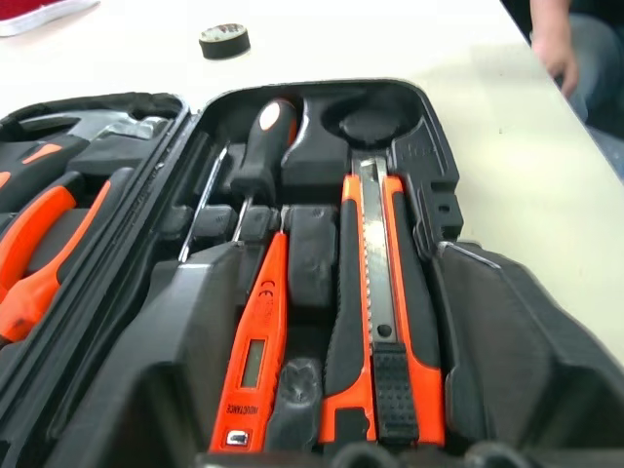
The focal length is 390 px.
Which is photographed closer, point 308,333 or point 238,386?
point 238,386

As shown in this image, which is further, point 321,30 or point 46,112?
point 321,30

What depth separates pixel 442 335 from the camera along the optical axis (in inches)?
5.05

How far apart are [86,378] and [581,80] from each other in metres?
0.891

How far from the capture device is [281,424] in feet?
0.378

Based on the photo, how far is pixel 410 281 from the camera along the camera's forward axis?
0.464 ft

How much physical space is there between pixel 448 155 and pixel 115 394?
6.46 inches

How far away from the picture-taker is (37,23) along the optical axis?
1.754 ft

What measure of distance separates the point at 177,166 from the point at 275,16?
0.321 metres

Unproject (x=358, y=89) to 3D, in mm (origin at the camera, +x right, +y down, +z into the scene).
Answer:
(30, -93, 244)

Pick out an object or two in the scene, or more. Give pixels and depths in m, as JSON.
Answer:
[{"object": "orange tester pen", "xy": [255, 356], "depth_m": 0.130}]

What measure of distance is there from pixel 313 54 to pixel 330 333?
293 mm

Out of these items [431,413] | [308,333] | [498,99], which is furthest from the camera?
[498,99]

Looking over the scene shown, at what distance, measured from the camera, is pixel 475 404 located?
109mm

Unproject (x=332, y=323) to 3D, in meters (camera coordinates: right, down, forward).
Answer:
(0.008, 0.034, 0.149)

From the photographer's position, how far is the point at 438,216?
0.506 feet

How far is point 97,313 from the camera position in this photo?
0.473 ft

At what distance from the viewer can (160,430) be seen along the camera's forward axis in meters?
0.067
